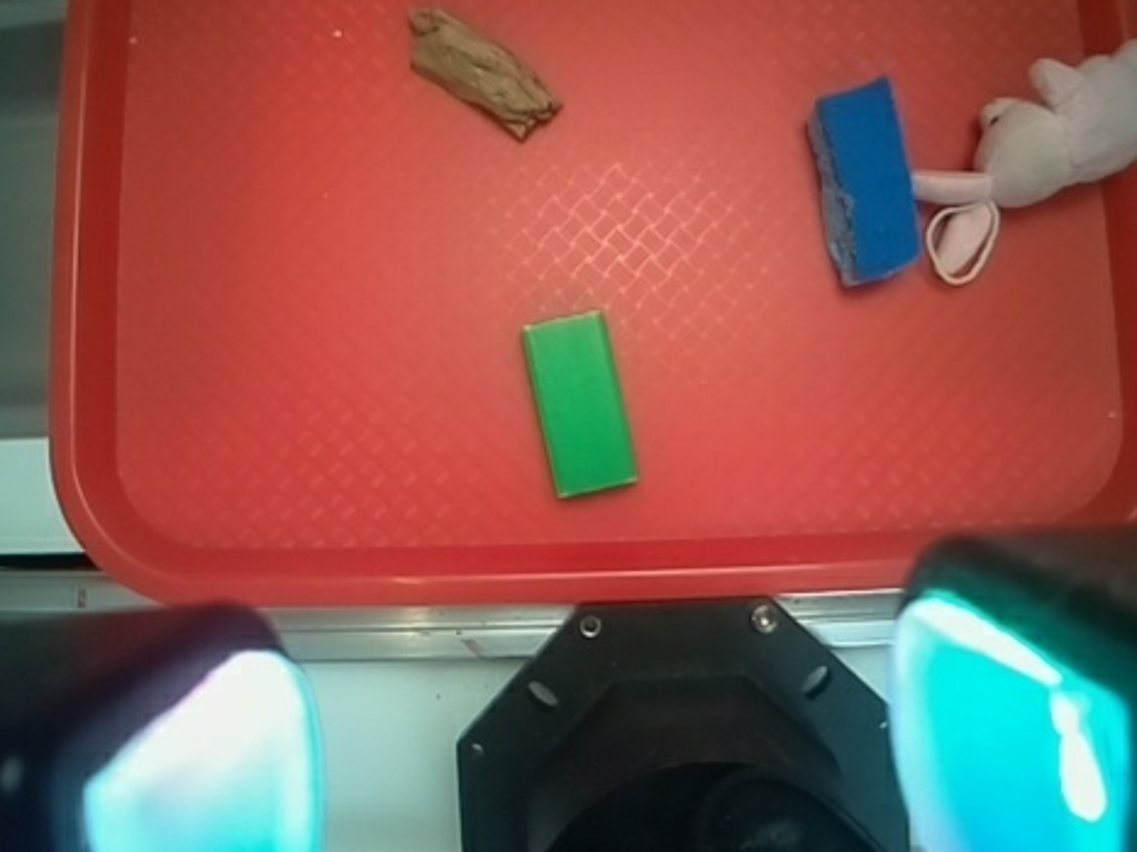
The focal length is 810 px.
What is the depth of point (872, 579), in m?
0.28
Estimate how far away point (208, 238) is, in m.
0.29
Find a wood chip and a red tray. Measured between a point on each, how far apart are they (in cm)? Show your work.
Wood chip: at (481, 69), depth ≈ 29.8 cm
Red tray: at (284, 386), depth ≈ 29.1 cm
Offset in the image plane ≈ 13.8 cm
Depth offset = 29.8 - 29.1 = 0.7 cm
Total distance = √(offset in the image plane² + depth offset²) = √(13.8² + 0.7²) = 13.8 cm
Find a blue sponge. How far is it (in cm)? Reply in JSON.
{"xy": [862, 179], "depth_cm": 29.1}
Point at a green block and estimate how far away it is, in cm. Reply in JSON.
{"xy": [581, 401], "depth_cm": 28.9}
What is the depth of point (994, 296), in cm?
30.0
